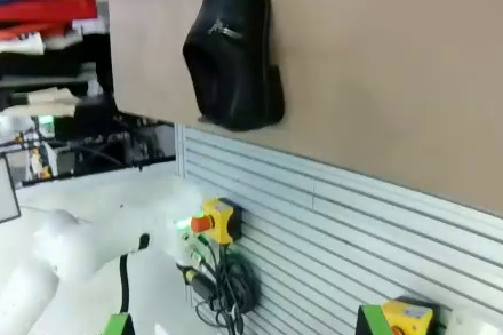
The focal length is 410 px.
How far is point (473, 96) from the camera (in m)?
0.304
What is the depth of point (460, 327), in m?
0.490
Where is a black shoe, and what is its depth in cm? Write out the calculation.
Position in the image: (237, 86)
Edge pixels: (185, 43), (269, 31)
Apparent span = √((269 − 185)² + (43 − 31)²) = 85 px
Actual span ≈ 10.6 cm
Depth = focal length × actual span / apparent span = 410 × 10.6 / 85 = 51.1 cm
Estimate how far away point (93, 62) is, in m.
1.920
